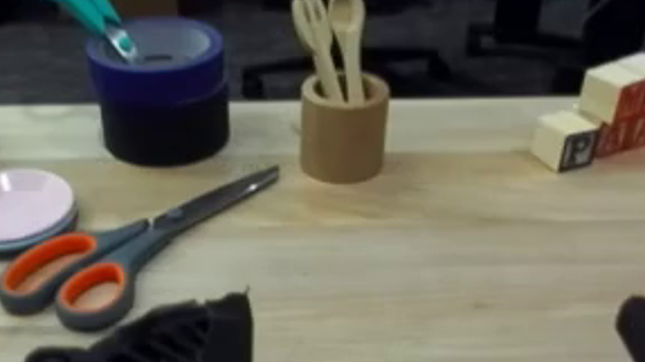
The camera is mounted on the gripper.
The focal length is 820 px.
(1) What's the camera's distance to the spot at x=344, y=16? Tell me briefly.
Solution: The camera is separated from the spot at x=344, y=16 by 57.0 cm.
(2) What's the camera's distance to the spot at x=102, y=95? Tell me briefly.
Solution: The camera is separated from the spot at x=102, y=95 by 56.2 cm.
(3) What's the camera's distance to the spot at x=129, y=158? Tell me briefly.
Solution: The camera is separated from the spot at x=129, y=158 by 57.8 cm.
